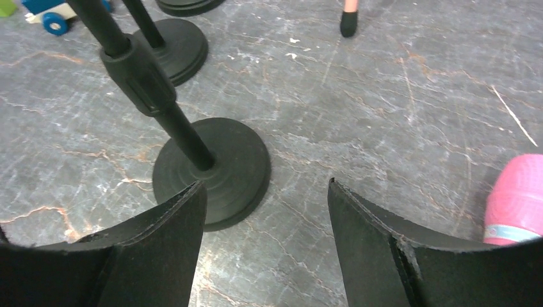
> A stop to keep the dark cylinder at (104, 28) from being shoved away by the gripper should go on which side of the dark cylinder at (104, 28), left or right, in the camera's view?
Left
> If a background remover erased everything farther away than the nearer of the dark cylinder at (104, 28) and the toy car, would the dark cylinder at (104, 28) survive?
Yes
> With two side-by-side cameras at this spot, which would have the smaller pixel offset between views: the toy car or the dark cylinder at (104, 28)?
The toy car
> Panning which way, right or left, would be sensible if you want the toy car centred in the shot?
Left
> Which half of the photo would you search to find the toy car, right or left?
Left
